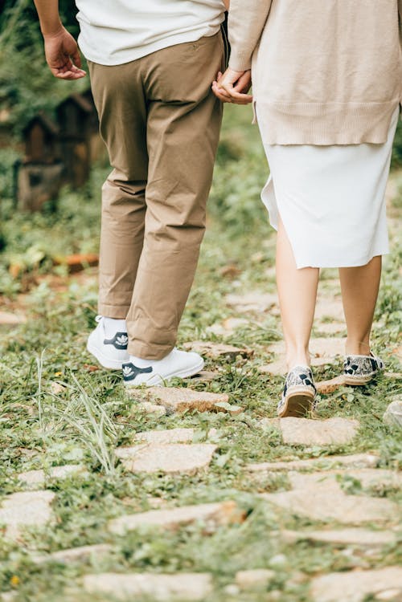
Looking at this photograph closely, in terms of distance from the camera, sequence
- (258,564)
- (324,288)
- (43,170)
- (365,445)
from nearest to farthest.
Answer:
(258,564) < (365,445) < (324,288) < (43,170)

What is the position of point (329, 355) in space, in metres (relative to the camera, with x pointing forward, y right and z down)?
(5.54, 0.49, 0.21)

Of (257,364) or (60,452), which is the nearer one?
(60,452)

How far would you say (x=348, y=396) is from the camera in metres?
4.56

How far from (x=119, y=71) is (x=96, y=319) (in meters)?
1.16

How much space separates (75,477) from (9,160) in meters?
9.12

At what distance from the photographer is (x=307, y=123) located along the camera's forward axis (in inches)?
161

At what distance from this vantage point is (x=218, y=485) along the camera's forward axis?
11.3 ft

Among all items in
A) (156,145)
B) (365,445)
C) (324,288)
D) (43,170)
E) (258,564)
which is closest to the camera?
(258,564)

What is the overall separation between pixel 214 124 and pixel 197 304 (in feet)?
7.99

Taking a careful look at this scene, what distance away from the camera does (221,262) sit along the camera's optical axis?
8492 millimetres

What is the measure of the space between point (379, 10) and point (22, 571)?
191cm

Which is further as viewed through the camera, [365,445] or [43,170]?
[43,170]

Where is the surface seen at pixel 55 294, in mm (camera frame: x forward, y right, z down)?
(7741, -767, -36)

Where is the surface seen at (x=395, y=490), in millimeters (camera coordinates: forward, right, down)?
(3248, 433, 420)

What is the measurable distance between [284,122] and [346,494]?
4.29 ft

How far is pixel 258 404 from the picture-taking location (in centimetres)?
463

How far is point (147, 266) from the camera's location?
4856 mm

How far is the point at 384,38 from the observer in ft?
13.1

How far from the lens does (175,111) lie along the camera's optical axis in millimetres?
4635

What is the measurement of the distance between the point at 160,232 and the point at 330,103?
0.95 meters

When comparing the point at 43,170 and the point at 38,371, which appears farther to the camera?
the point at 43,170

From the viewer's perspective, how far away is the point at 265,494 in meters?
3.33
